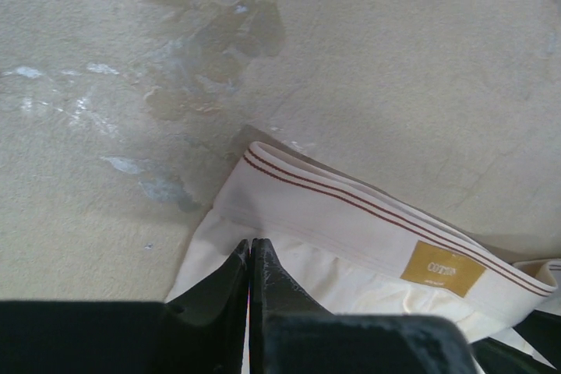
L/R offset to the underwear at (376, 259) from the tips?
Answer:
Right 64 millimetres
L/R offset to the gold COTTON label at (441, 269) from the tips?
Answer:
Right 106 millimetres
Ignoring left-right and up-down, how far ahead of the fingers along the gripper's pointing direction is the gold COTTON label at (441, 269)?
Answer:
17 millimetres
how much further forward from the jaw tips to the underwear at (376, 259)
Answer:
15 millimetres
